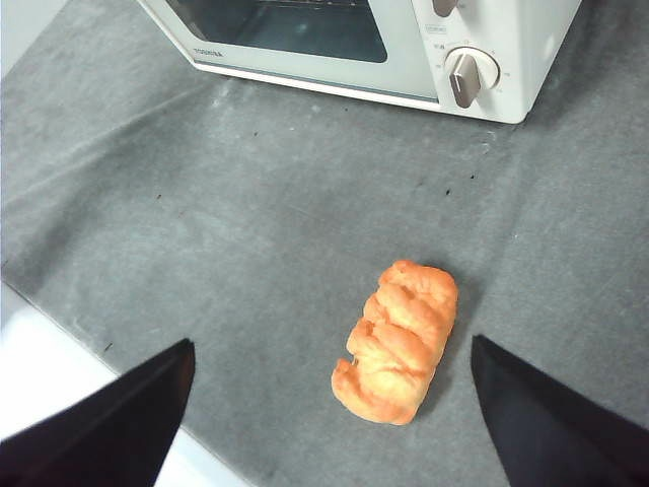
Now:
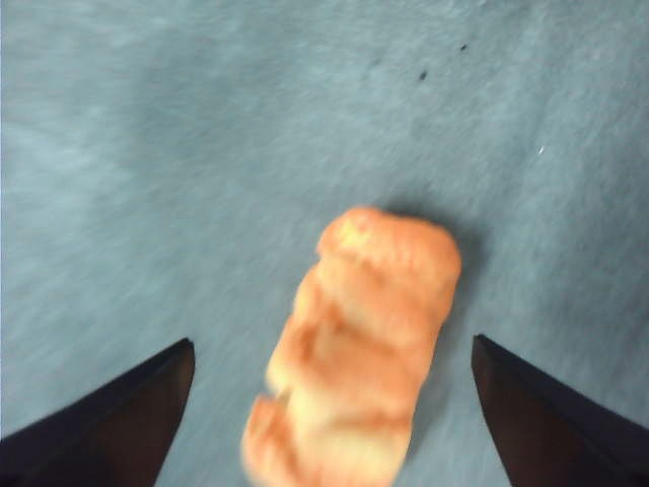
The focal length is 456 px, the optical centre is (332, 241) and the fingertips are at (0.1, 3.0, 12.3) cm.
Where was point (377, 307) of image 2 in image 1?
[408, 309]
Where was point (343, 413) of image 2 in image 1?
[386, 365]
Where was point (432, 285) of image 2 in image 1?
[439, 300]
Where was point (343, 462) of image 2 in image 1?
[385, 388]
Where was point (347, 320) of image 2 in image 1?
[391, 317]
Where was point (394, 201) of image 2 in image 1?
[427, 262]
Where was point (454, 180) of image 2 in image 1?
[463, 251]
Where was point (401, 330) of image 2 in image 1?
[421, 322]
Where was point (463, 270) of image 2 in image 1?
[465, 301]
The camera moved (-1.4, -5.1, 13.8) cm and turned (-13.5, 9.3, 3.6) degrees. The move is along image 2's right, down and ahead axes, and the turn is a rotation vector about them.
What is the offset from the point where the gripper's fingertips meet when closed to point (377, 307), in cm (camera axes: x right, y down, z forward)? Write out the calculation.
Match in image 1: (408, 309)
Lens distortion: small
With the camera's turn undone = (408, 309) rotated by (13.5, -9.3, -3.6) degrees = (333, 198)
Shift in y = 198 - 307 = -109 px
Pixels from centre = 198 - 241 = -43 px
Depth = (focal length · move down - pixels from centre · move ahead) / shift = (456 · (-5.1) - (-43) · 13.8) / (-109) = (-2325.6 - (-593.4)) / (-109) = -1732.2 / (-109) = 15.9 cm
Right of the camera = (x - centre x) · depth / focal length = (377 - 332) · 15.9 / 456 = 1.6 cm
Down from the camera = (y - centre y) · depth / focal length = (307 - 241) · 15.9 / 456 = 2.3 cm
From the fingertips = (right, down, depth) - fingertips = (1.6, 2.3, 15.9) - (0.1, 3.0, 12.3) = (1.5, -0.7, 3.6) cm
Between the fingers? no
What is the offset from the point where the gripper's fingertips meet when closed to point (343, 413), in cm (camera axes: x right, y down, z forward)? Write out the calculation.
Match in image 1: (386, 365)
Lens distortion: small
With the camera's turn undone = (386, 365) rotated by (13.5, -9.3, -3.6) degrees = (315, 253)
Shift in y = 253 - 413 = -160 px
Pixels from centre = 253 - 241 = 12 px
Depth = (focal length · move down - pixels from centre · move ahead) / shift = (456 · (-5.1) - 12 · 13.8) / (-160) = (-2325.6 - 165.6) / (-160) = -2491.2 / (-160) = 15.6 cm
Right of the camera = (x - centre x) · depth / focal length = (343 - 332) · 15.6 / 456 = 0.4 cm
Down from the camera = (y - centre y) · depth / focal length = (413 - 241) · 15.6 / 456 = 5.9 cm
From the fingertips = (right, down, depth) - fingertips = (0.4, 5.9, 15.6) - (0.1, 3.0, 12.3) = (0.3, 2.9, 3.3) cm
Between the fingers? no
